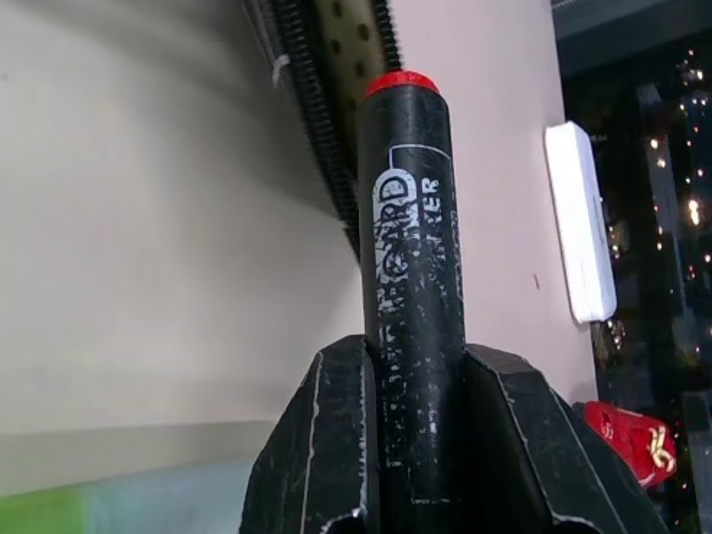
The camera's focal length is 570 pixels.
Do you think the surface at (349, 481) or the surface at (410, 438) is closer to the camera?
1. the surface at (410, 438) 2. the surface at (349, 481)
2.
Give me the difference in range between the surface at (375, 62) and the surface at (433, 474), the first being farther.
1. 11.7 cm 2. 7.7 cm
2.
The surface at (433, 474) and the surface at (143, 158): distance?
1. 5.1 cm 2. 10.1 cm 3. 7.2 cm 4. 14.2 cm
4.
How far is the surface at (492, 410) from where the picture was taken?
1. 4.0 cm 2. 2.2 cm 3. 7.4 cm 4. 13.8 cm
3.
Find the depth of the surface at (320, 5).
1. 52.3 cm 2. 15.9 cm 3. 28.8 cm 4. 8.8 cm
2.
